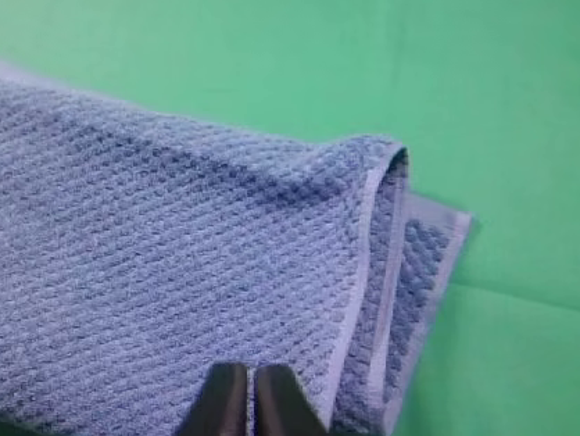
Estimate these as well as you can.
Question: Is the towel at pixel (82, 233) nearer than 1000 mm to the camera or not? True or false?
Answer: True

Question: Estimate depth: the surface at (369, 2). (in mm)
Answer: Approximately 576 mm

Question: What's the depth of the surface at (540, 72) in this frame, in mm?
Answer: Approximately 537 mm

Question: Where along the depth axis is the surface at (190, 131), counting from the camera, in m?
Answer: Approximately 0.496 m

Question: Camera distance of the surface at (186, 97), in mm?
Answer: Approximately 552 mm

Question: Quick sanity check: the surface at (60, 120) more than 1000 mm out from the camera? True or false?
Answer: False

